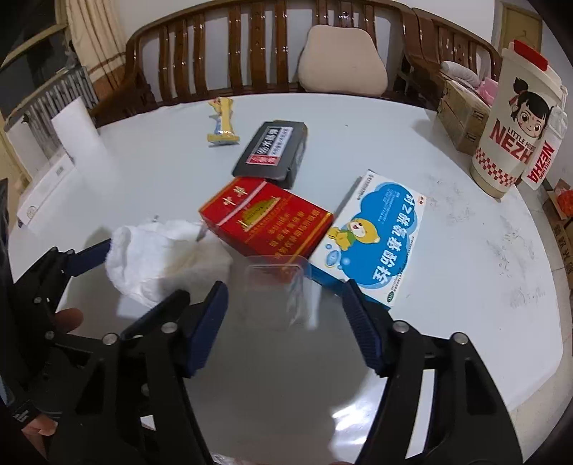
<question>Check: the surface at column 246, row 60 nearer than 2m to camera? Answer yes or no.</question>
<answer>Yes.</answer>
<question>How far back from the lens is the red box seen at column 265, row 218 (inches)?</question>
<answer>6.1</answer>
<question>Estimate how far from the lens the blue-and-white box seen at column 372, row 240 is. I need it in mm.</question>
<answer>139</answer>
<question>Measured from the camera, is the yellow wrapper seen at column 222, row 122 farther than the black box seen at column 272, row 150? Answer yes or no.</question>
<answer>Yes.</answer>
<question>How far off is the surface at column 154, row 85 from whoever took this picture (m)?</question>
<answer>1.004</answer>
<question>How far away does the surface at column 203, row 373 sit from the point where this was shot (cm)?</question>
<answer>11.3</answer>
